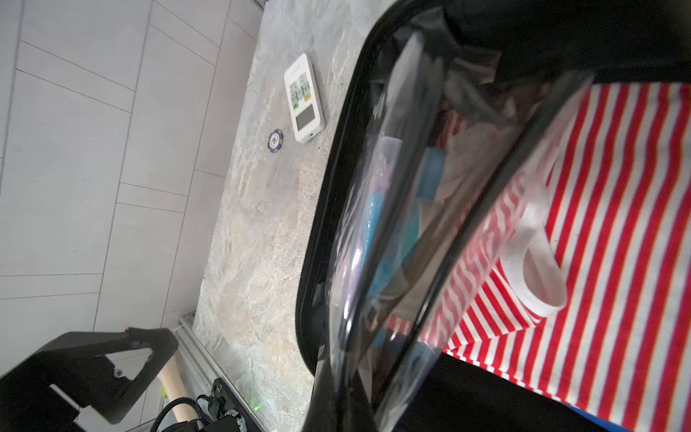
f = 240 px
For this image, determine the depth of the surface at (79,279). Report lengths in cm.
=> It's 47.7 centimeters away.
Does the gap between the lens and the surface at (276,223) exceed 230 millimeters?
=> Yes
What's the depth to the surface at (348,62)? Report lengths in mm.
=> Roughly 381 millimeters.
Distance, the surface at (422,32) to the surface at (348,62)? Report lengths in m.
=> They're about 0.188 meters apart.
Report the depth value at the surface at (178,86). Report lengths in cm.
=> Around 51.9 centimeters.
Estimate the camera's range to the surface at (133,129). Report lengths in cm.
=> I'd estimate 48.2 centimeters.
